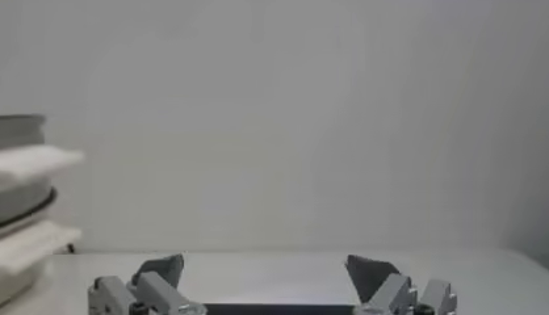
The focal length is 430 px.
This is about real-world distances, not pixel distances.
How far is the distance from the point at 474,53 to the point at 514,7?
73 millimetres

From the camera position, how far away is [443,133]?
60.0cm

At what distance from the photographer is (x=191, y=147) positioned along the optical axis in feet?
2.011

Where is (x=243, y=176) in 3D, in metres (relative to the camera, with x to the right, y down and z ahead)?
(-0.046, 0.027, 0.617)

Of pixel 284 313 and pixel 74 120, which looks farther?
pixel 74 120

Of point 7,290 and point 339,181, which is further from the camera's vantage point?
point 339,181

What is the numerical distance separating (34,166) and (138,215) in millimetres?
373

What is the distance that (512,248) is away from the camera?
24.52 inches

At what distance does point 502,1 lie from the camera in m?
0.572

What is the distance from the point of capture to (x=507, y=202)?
24.14 inches

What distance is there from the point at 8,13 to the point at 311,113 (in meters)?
0.462

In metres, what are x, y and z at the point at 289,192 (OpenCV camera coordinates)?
(0.020, 0.050, 0.618)

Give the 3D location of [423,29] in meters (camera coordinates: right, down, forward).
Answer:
(0.195, -0.168, 0.580)

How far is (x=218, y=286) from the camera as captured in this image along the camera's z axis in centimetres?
51.8

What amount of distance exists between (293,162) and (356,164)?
0.088m

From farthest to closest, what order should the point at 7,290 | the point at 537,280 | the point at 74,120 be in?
the point at 74,120, the point at 537,280, the point at 7,290

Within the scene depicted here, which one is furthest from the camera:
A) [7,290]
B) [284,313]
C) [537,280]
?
[537,280]

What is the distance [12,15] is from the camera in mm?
598

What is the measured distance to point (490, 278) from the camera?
1.729 feet

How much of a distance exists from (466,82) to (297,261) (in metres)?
0.331

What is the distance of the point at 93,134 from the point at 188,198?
0.168m

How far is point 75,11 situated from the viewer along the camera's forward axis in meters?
0.594

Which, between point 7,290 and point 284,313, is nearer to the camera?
point 284,313
